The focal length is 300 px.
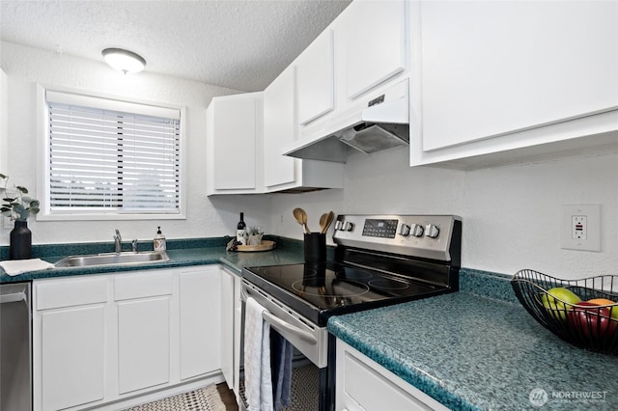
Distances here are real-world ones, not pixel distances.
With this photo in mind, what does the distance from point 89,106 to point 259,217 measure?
1566 millimetres

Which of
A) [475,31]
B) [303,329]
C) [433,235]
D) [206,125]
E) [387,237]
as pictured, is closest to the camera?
[475,31]

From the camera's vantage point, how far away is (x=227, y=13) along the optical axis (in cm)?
172

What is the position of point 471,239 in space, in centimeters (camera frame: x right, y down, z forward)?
(64, 14, 121)

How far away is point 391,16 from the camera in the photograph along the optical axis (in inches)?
43.1

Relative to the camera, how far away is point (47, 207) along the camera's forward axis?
212cm

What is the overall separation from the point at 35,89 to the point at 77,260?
1.20 metres

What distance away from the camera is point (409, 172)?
148 cm

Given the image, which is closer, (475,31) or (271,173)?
(475,31)

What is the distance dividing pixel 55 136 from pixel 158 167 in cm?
69

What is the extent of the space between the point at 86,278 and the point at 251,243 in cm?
112

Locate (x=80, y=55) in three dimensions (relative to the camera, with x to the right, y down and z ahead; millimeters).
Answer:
(-1633, -1074, 2180)

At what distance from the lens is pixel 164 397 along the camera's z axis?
1.93 meters

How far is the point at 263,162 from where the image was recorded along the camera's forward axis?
230cm

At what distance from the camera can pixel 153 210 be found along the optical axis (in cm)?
248

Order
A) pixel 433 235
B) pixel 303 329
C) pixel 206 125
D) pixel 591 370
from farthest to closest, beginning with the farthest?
pixel 206 125 → pixel 433 235 → pixel 303 329 → pixel 591 370

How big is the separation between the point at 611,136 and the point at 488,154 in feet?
0.80

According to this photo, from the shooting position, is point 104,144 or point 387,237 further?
point 104,144

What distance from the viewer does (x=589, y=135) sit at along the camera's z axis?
0.63 m

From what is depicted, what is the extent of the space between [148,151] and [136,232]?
2.15 ft

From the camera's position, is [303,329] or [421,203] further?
[421,203]

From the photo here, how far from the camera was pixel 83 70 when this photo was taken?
2.22m

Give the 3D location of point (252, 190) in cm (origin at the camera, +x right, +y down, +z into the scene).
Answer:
(-43, -11, 233)
